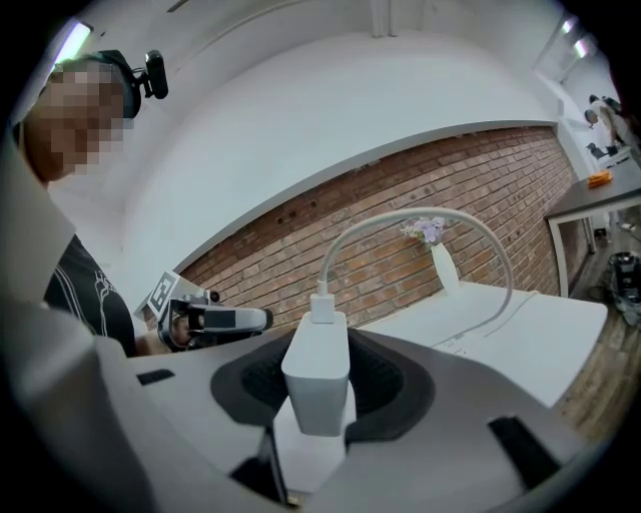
The distance between the lens and point (x=234, y=124) is 71 centimetres.
From point (x=290, y=310) to point (x=313, y=208) it is 52 centimetres.
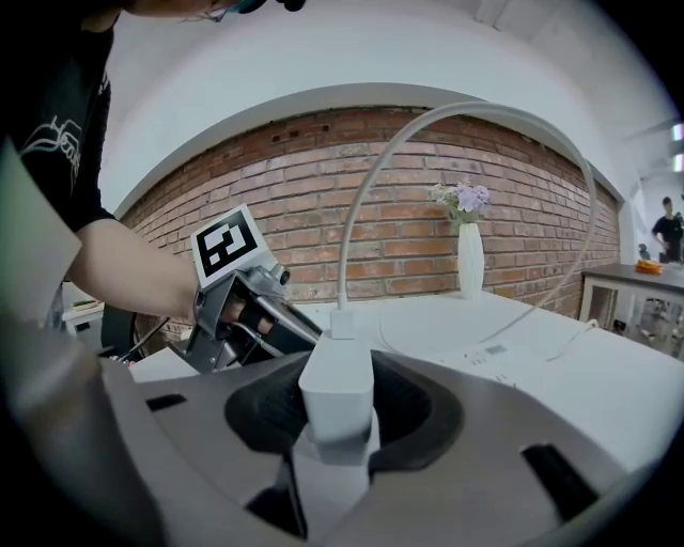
The distance between the lens and point (x=325, y=363) is 9 centimetres.
From point (x=304, y=258) to point (x=325, y=363) it is 47 centimetres.
